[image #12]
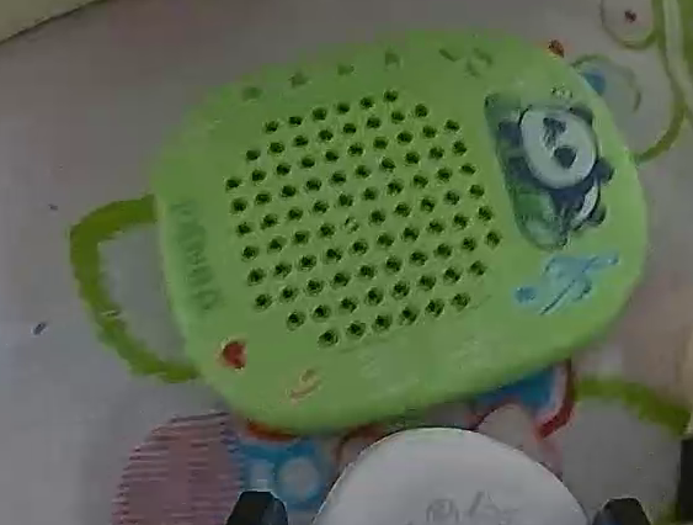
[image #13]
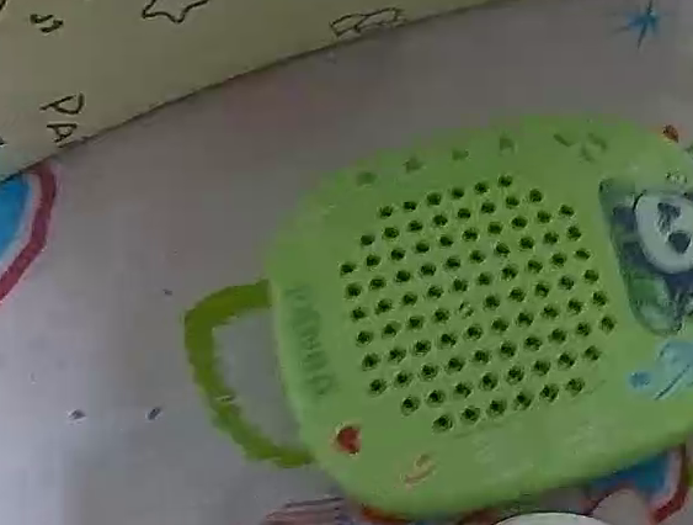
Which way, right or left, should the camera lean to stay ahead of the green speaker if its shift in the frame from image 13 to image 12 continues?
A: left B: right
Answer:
A
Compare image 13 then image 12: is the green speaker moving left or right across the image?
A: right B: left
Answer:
B
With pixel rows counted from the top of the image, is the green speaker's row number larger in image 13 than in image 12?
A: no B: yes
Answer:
B
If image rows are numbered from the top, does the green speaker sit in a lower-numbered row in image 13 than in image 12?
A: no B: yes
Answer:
A
